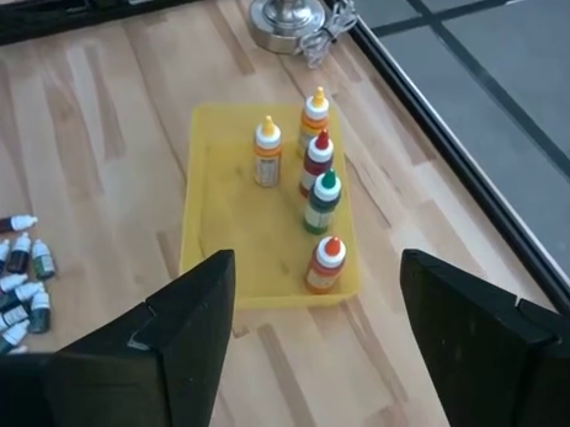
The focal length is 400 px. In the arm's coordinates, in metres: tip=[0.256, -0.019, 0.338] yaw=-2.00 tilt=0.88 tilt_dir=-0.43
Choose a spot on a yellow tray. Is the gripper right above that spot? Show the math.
Yellow tray: at (243, 217)
Spot straight below the gripper: (296, 388)
Error right in the image ≈ -0.067 m
Error up in the image ≈ 0.198 m
Image right, in the arm's axes = (cos(yaw), sin(yaw)) = (cos(-2.00), sin(-2.00)) = (-0.416, -0.909)
Image up, in the arm's axes = (-sin(yaw), cos(yaw)) = (0.909, -0.416)
Move = error right × image right + error up × image up = -0.067 × (-0.416, -0.909) + 0.198 × (0.909, -0.416) = (0.208, -0.021) m
Target = tip + move = (0.256, -0.019) + (0.208, -0.021) = (0.464, -0.040) m
Distance to move = √(0.208² + (-0.021)²) = 0.209 m
Lined up (within 0.02 m)? 0.209 ≥ 0.02, so no
